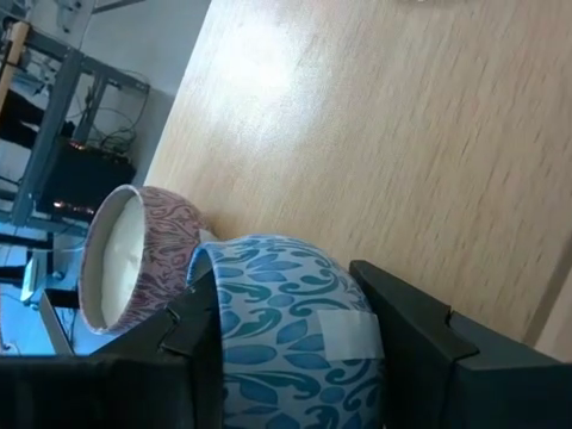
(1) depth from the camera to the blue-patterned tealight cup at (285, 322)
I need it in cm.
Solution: About 7.3 cm from the camera.
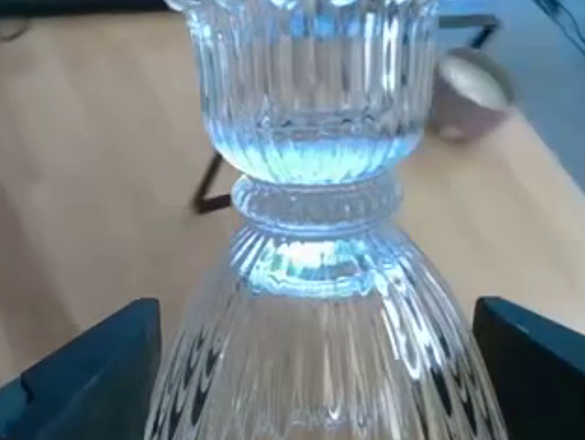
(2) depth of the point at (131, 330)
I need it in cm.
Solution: About 9.0 cm from the camera.
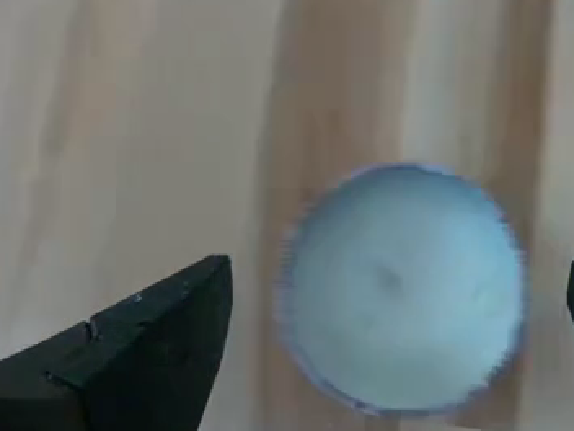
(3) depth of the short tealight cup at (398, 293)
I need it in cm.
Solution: About 13.0 cm from the camera.
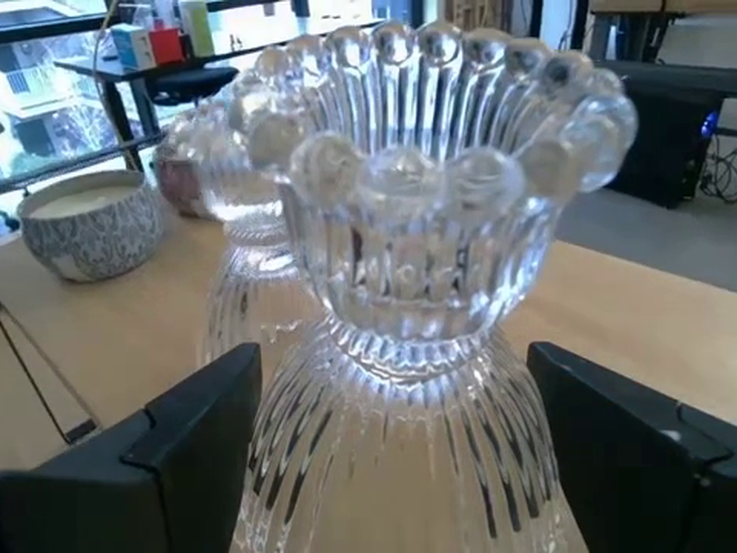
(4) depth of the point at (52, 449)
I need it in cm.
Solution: About 33.4 cm from the camera.
